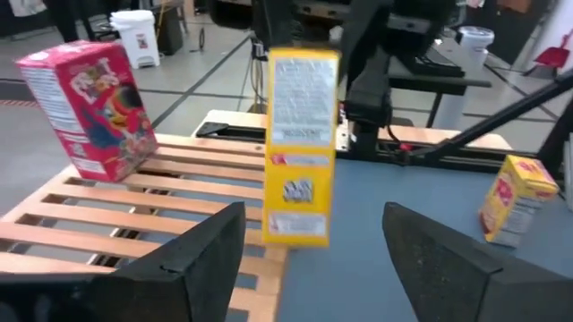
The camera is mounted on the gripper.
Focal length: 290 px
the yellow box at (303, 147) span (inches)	4.7
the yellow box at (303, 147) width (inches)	1.6
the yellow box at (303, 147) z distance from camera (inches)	6.8
